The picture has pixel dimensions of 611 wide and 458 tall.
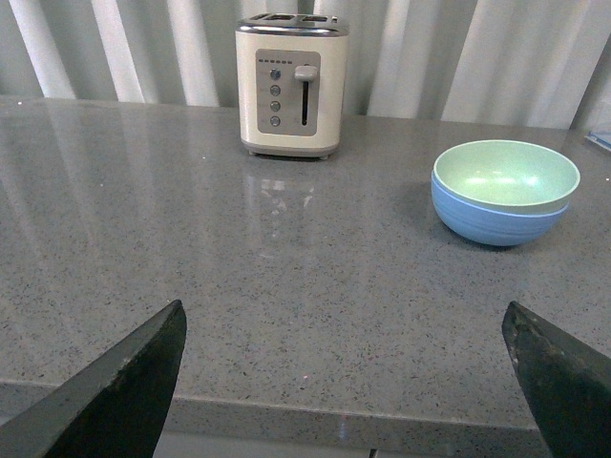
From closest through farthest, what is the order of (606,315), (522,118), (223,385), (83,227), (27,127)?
(223,385), (606,315), (83,227), (27,127), (522,118)

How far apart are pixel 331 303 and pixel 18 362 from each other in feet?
0.753

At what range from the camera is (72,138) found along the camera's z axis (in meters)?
0.638

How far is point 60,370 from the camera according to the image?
0.838 feet

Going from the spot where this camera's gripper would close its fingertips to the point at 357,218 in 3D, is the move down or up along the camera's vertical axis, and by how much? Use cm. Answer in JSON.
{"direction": "up", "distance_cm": 3.9}

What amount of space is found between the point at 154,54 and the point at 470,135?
2.197 feet

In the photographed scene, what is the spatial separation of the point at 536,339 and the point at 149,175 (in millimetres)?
524

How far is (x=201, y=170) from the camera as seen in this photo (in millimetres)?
543

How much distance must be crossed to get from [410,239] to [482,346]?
148mm

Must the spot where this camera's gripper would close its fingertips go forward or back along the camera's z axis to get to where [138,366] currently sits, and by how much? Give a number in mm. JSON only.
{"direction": "back", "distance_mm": 26}

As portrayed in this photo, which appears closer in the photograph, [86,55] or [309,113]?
[309,113]

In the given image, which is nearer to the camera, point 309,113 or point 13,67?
point 309,113

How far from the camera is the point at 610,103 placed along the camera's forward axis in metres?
0.758

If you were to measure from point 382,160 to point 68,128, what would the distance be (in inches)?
22.17

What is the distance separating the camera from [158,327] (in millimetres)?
85

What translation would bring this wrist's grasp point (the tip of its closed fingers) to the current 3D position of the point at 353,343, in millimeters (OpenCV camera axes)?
(27, 60, 182)

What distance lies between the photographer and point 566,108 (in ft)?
2.508

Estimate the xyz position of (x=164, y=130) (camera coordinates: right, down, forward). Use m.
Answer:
(-0.256, -0.190, 0.691)

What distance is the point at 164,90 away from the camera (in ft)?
2.759

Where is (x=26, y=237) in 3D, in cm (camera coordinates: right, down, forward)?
(-28.6, 0.2, 38.7)

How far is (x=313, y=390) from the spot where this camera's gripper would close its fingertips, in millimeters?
168

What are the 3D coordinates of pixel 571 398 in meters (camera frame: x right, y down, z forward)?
(0.055, 0.034, 0.078)

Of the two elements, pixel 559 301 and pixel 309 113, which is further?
pixel 309 113

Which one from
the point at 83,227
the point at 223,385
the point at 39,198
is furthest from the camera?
the point at 39,198

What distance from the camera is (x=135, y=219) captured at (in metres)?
0.422

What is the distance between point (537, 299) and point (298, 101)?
370 mm

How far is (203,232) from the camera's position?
0.406m
